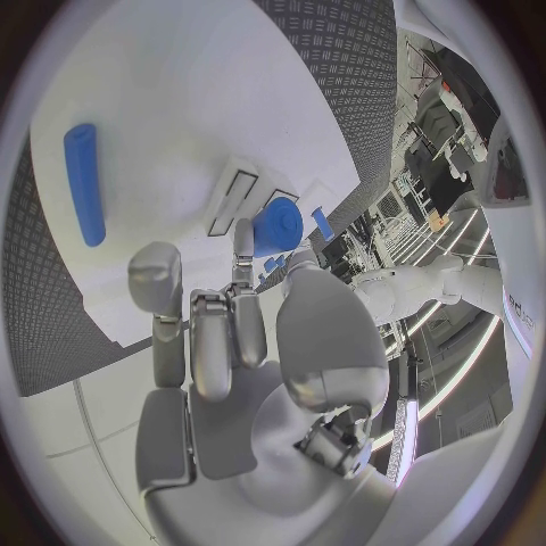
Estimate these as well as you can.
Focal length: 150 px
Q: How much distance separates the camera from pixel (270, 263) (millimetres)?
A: From the viewpoint of this photo, pixel (270, 263) is 298 millimetres away.
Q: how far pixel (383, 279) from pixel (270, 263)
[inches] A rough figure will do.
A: In the real scene, pixel (383, 279) and pixel (270, 263) are separated by 10 inches, point to point.
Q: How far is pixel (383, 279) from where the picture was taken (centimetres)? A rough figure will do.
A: The camera is separated from pixel (383, 279) by 29 centimetres.
